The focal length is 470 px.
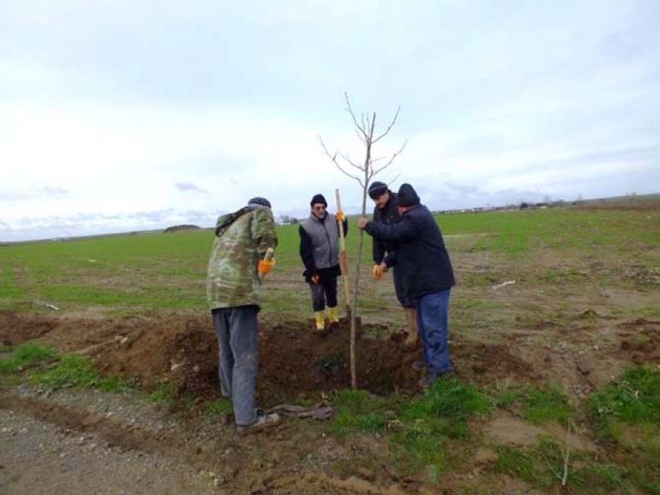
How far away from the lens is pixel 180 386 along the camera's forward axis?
548cm

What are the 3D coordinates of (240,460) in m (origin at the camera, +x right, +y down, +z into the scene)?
(-0.78, 1.86, 4.12)

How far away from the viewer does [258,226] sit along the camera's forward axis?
15.6ft

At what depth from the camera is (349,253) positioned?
22125mm

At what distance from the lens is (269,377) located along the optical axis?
19.4 feet

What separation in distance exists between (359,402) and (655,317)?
240 inches

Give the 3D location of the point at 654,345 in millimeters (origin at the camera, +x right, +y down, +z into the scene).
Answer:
(4169, 1253, 6059)

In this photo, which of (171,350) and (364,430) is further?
(171,350)

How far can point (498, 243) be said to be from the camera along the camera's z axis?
24.2 meters

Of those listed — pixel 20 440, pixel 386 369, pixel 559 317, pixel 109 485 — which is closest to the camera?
pixel 109 485

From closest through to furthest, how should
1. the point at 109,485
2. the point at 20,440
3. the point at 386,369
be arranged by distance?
1. the point at 109,485
2. the point at 20,440
3. the point at 386,369

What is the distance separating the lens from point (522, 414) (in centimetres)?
457

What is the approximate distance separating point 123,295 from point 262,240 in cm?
1020

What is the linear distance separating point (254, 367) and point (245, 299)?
2.43ft

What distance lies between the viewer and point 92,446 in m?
4.52

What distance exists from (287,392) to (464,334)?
10.5 feet

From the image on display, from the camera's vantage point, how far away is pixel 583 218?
41781mm

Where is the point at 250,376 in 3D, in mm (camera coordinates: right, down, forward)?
(-795, 1290, 4715)

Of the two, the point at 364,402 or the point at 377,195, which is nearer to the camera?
the point at 364,402

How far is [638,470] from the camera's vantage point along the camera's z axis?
145 inches

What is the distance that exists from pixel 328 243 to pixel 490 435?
3.50 metres

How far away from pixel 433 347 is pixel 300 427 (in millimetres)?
1700
